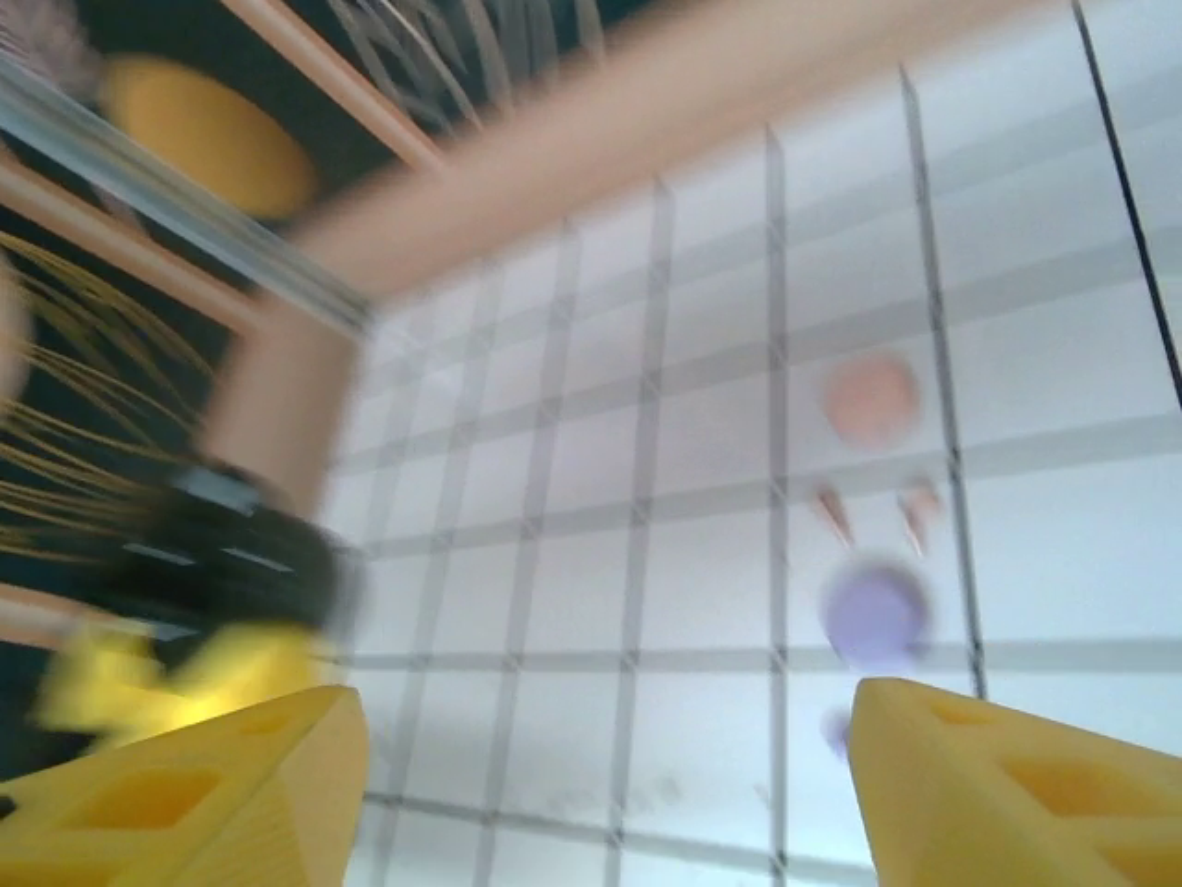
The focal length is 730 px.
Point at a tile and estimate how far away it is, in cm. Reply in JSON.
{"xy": [699, 777], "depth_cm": 40.5}
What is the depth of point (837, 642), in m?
0.375
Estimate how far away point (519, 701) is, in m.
0.502
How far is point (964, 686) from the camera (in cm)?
34.4
